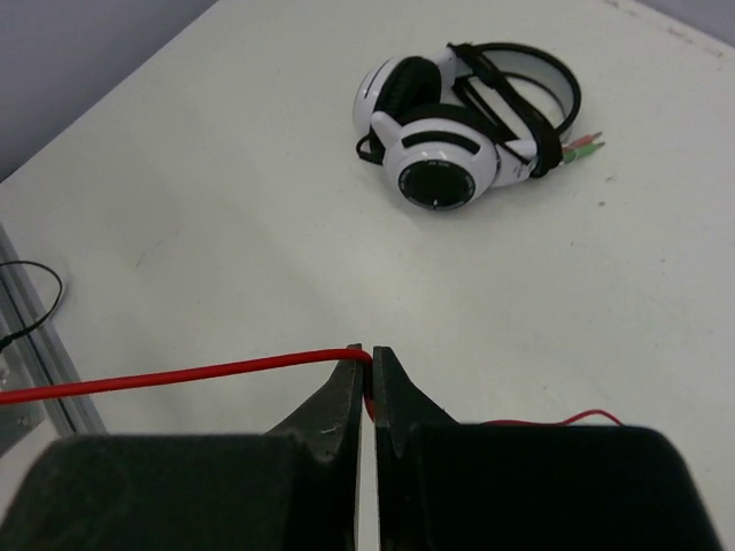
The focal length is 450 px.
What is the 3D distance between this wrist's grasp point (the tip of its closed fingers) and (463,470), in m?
0.117

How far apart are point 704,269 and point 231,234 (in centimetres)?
44.0

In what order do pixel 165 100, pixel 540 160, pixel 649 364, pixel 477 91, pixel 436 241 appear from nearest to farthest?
pixel 649 364
pixel 540 160
pixel 436 241
pixel 477 91
pixel 165 100

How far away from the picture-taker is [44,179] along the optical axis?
576mm

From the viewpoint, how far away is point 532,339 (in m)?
0.378

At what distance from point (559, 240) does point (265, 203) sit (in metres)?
0.297

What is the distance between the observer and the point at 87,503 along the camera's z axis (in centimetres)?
3.1

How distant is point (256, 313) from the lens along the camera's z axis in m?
0.443

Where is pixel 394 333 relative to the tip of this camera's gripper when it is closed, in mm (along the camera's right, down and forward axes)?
(21, 26, 257)

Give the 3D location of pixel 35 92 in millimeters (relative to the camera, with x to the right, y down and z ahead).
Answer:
(-444, -245, 587)

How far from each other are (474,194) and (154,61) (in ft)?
1.614

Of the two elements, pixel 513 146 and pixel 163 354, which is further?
pixel 163 354

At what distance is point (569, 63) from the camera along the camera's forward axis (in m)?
0.458

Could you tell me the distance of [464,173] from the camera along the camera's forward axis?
1.197ft

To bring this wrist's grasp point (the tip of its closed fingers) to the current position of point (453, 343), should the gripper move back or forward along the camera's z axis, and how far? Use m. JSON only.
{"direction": "forward", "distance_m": 0.242}

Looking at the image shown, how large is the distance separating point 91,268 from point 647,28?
0.648m

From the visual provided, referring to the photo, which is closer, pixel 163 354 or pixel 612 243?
pixel 612 243

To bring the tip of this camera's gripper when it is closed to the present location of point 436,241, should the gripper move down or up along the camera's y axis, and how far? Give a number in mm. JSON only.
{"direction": "up", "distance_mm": 58}

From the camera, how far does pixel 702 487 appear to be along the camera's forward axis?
1.044 ft

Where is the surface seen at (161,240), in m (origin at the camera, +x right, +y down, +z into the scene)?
(-0.236, -0.043, 0.500)

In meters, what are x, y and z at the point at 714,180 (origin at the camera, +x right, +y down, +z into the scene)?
(0.296, -0.085, 0.387)

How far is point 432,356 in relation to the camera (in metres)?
0.392

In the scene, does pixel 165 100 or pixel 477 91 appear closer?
pixel 477 91

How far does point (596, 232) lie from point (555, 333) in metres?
0.099

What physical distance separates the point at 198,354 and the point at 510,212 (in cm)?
33.0

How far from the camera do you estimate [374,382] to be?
109 millimetres

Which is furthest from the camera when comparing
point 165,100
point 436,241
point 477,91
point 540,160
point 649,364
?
point 165,100
